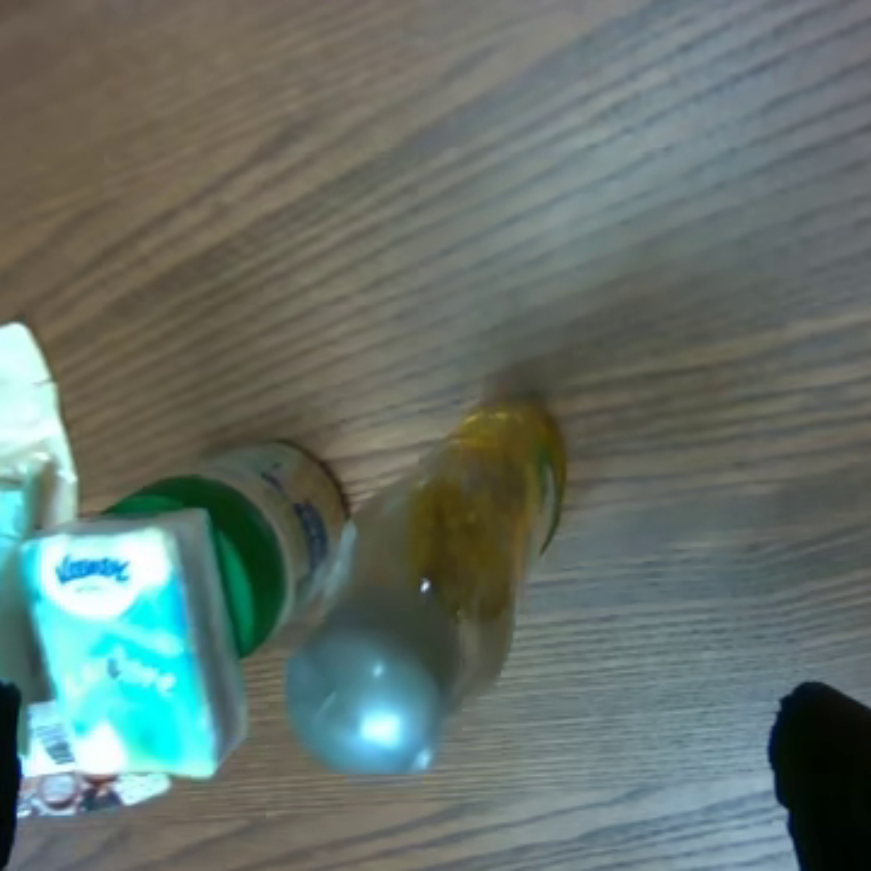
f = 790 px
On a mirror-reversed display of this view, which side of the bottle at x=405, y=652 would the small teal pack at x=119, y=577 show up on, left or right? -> right
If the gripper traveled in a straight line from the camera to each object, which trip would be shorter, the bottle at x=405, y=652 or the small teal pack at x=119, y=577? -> the bottle
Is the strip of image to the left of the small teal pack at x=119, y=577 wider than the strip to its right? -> no
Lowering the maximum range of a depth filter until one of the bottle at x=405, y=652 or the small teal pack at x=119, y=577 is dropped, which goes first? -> the small teal pack
